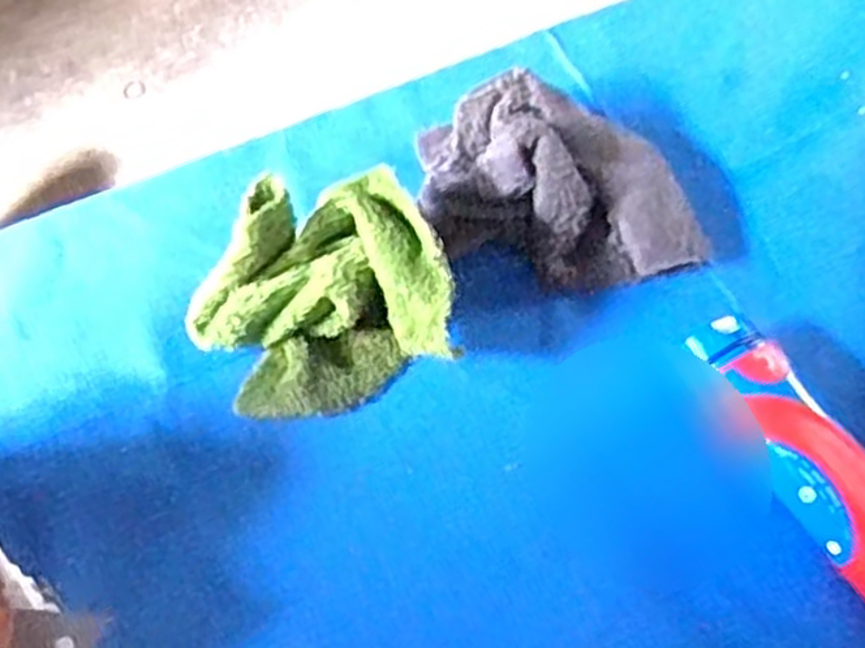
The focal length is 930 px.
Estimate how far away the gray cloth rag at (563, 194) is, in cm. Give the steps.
Edge pixels: (454, 109), (711, 258)
Physical size: about 11.6 cm
Size in pixels = sqrt((711 - 454)^2 + (258 - 109)^2) = 297 px
Distance = focal length * physical size / size in pixels = 930 * 11.6 / 297 = 36.3 cm
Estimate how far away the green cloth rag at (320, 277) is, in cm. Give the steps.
Edge pixels: (191, 298), (454, 298)
Physical size: about 9.1 cm
Size in pixels = 454 - 191 = 263 px
Distance = focal length * physical size / size in pixels = 930 * 9.1 / 263 = 32.2 cm
